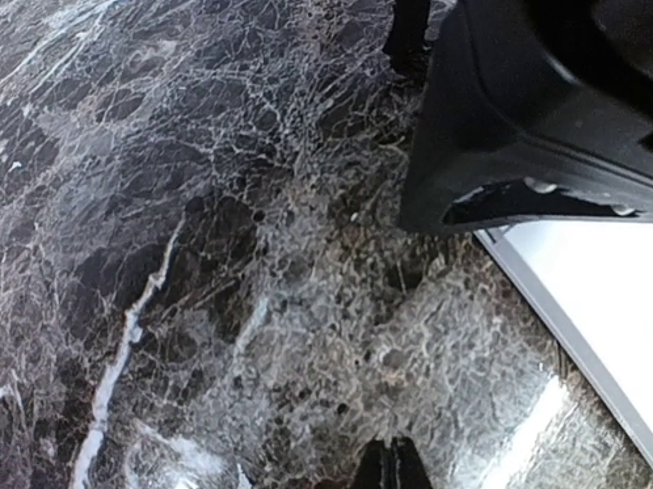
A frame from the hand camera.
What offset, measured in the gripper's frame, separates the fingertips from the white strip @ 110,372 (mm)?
80 to the left, 2 up, 18 forward
